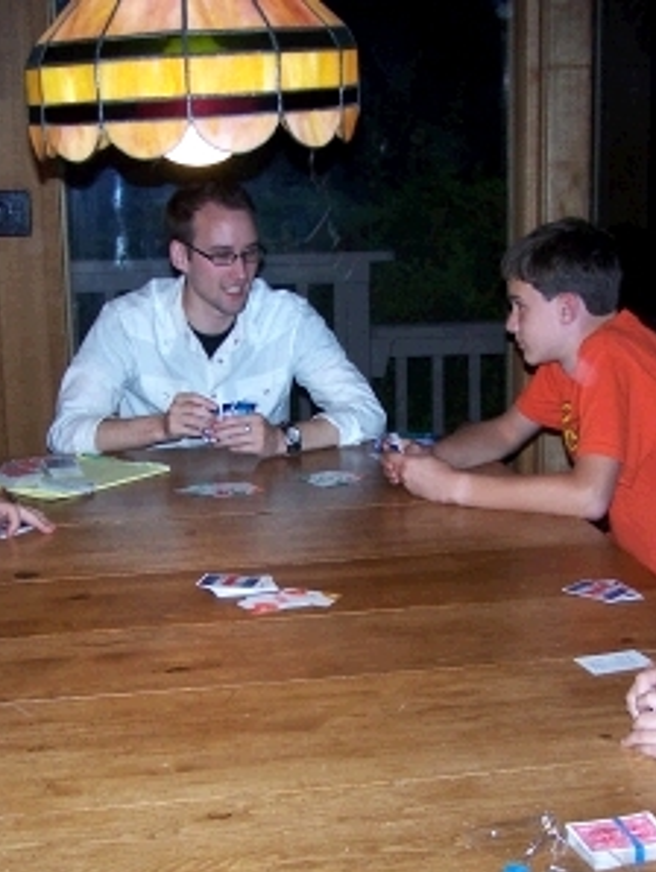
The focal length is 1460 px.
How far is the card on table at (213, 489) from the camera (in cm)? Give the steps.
Endpoints: (177, 491), (259, 489)
True span: about 17.1 cm
Apparent span = sqrt((259 - 177)^2 + (491 - 489)^2) = 82 px
Distance from the camera = focal length * true span / apparent span = 1460 * 17.1 / 82 = 304.5 cm
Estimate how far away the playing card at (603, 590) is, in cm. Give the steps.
Endpoints: (563, 592), (640, 592)
True span: about 12.0 cm
Apparent span = 640 - 563 = 77 px
Distance from the camera = focal length * true span / apparent span = 1460 * 12.0 / 77 = 227.5 cm
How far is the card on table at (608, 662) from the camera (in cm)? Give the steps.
Endpoints: (580, 666), (648, 657)
True span: about 9.5 cm
Apparent span = sqrt((648 - 580)^2 + (666 - 657)^2) = 69 px
Distance from the camera = focal length * true span / apparent span = 1460 * 9.5 / 69 = 201.0 cm
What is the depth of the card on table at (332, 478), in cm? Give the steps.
Endpoints: (306, 480), (360, 478)
True span: about 11.6 cm
Apparent span = sqrt((360 - 306)^2 + (480 - 478)^2) = 54 px
Distance from the camera = focal length * true span / apparent span = 1460 * 11.6 / 54 = 313.6 cm
